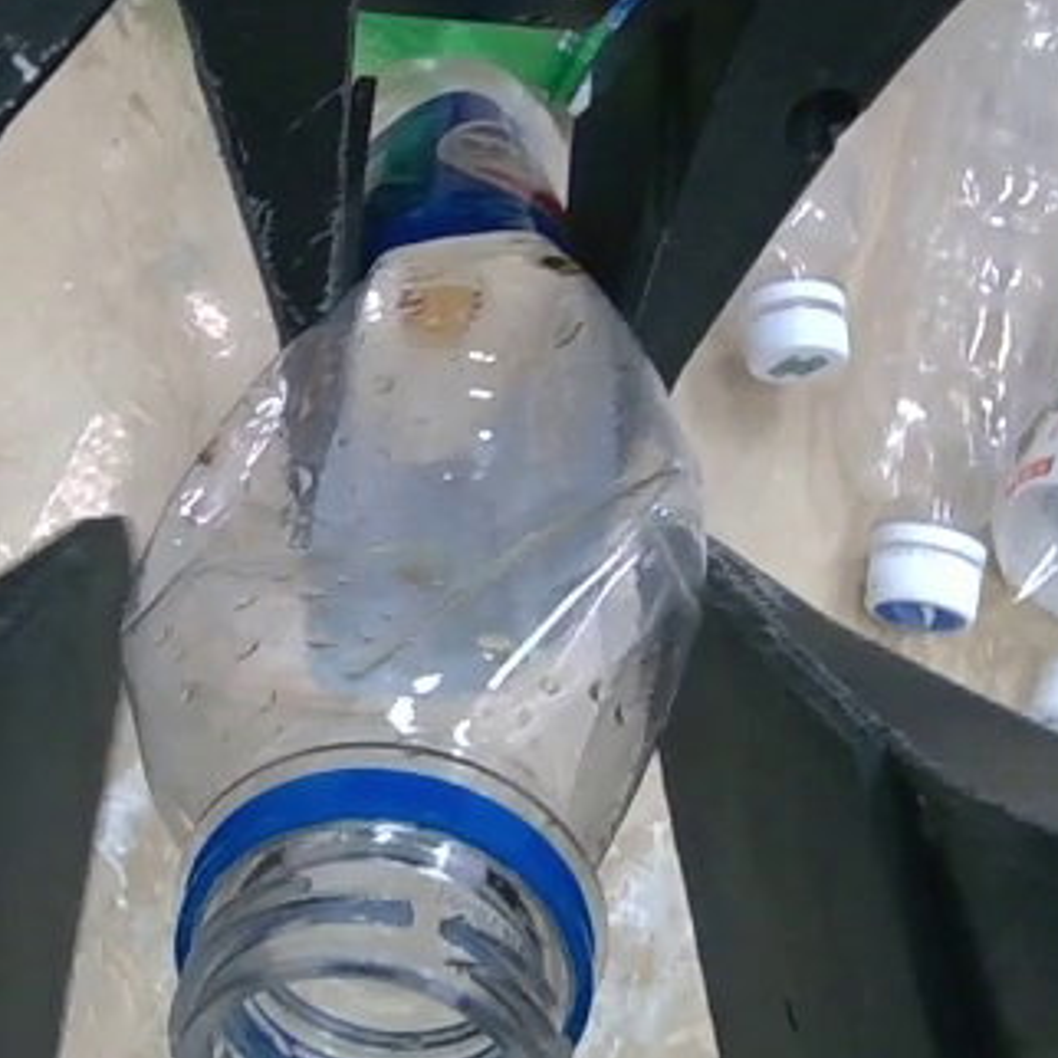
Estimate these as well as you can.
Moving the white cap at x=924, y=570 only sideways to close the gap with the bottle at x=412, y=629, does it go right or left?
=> Left
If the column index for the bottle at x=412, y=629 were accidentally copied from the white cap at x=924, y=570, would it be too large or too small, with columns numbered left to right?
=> Too large
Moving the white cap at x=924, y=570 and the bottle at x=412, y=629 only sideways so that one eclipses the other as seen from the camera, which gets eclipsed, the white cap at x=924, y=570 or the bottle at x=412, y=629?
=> The white cap
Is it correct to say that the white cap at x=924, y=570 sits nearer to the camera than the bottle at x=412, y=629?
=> No
